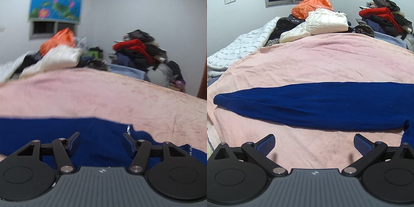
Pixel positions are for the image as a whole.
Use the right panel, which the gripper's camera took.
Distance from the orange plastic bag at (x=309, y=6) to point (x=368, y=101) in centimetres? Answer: ~99.1 cm
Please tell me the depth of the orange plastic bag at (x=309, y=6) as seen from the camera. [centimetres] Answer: ~77.6 cm
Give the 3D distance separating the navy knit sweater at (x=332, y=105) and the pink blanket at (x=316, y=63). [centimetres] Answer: ~18.2 cm
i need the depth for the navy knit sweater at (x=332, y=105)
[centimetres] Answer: ~22.5 cm
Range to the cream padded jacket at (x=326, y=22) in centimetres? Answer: ~65.3 cm
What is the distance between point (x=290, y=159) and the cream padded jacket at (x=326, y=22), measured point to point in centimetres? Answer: ~79.2 cm
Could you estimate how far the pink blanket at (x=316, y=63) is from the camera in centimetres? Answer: ~35.4 cm
